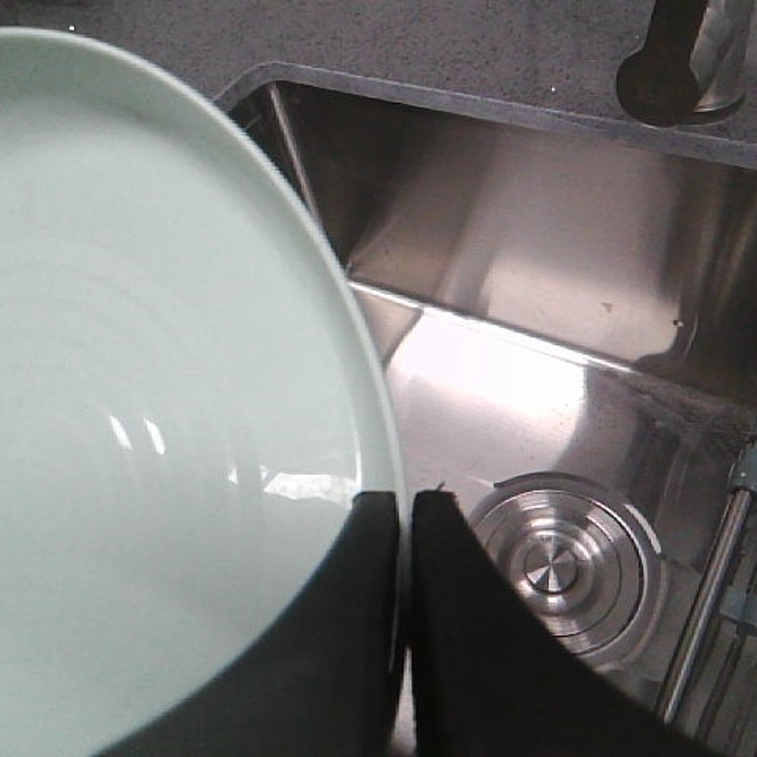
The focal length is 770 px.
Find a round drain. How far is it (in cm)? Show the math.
Position in the image: (560, 562)
Edges: (511, 478), (652, 636)
Size in the image = √((652 − 511)² + (636 − 478)²) = 212 px
Physical size ≈ 13.4 cm
Depth = focal length × physical size / size in the image = 770 × 13.4 / 212 = 48.7 cm
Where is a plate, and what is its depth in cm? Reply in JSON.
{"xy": [111, 410], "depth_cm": 16.0}
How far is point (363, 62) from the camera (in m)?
0.525
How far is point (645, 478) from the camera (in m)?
0.529
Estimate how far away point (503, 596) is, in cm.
8.5
